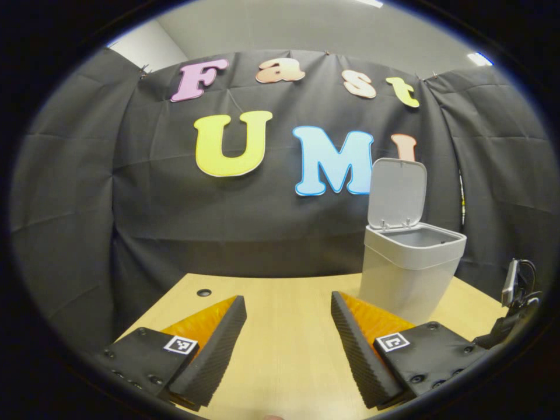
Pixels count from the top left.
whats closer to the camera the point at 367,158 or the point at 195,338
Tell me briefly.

Pretty sure it's the point at 195,338.

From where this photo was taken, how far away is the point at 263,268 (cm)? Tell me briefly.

I'd say 76.9 cm.

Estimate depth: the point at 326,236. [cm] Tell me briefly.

It's 74.2 cm away.

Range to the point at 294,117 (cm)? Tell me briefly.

It's about 70.8 cm away.

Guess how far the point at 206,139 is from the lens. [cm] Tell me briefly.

Estimated at 71.2 cm.

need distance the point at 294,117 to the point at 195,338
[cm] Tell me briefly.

Around 83.5 cm, point to point.

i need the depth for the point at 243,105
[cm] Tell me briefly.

70.5 cm.

